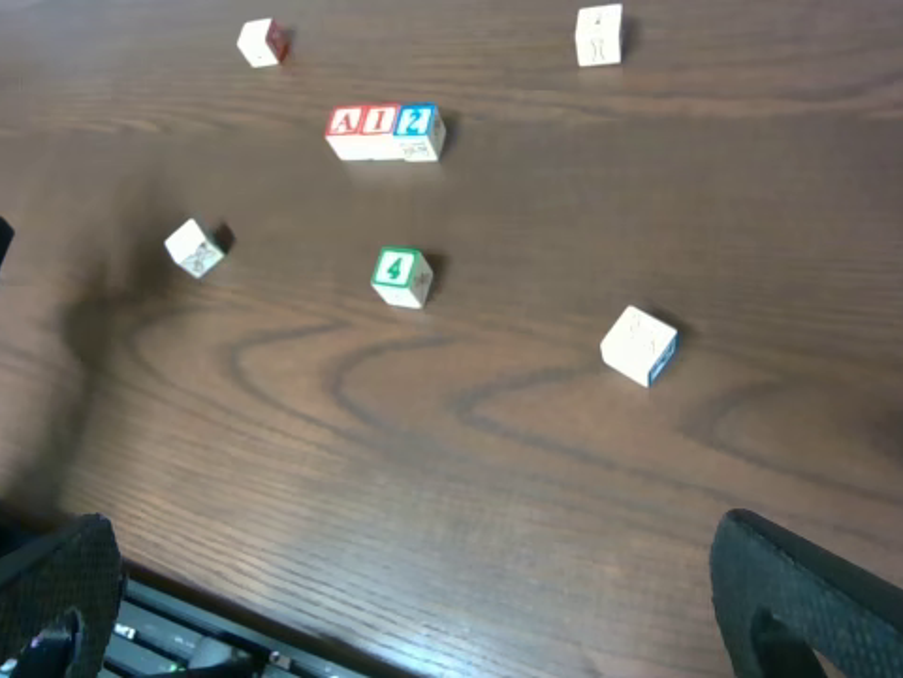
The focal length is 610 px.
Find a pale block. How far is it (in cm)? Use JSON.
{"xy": [196, 253], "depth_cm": 49.5}
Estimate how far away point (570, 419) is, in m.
0.36
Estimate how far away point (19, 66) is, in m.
0.78
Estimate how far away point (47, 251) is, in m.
0.61
